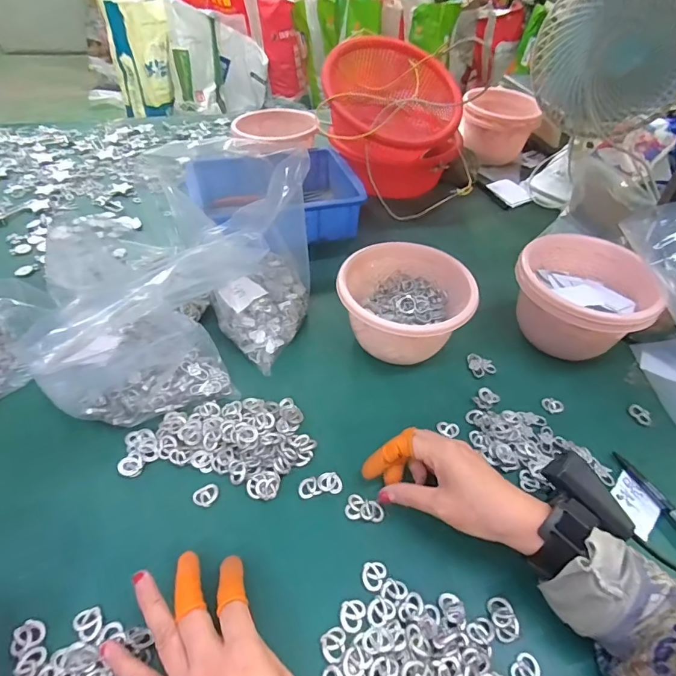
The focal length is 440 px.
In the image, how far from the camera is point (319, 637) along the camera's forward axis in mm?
323

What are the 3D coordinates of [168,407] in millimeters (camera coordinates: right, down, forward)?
(-170, 70, 445)

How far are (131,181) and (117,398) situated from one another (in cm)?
47.9

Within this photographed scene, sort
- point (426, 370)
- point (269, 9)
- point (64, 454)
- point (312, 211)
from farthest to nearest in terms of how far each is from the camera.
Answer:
point (269, 9)
point (312, 211)
point (426, 370)
point (64, 454)

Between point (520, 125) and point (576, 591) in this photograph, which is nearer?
point (576, 591)

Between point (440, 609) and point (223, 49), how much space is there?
2.771 meters

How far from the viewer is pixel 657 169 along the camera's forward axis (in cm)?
74.4

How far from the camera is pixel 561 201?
781 mm

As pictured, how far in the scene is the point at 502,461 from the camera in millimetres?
424

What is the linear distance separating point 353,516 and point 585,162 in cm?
70.6

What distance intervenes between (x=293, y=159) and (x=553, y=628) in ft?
1.460

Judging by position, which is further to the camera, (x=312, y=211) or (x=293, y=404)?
(x=312, y=211)

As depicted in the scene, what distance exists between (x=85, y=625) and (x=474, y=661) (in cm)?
27.8

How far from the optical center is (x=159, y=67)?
2.216 meters

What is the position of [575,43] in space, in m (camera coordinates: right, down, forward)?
(0.335, -0.415, 0.623)

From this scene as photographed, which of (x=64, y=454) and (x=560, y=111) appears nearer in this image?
(x=64, y=454)

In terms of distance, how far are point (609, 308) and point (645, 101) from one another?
1.217 ft

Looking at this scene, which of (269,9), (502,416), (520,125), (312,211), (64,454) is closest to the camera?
(64,454)

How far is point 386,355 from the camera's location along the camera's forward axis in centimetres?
48.8

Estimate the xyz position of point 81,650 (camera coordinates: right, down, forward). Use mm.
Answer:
(-178, 216, 306)

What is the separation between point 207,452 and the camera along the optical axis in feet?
1.359

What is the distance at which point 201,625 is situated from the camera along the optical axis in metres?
0.289

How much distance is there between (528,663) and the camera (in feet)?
1.040
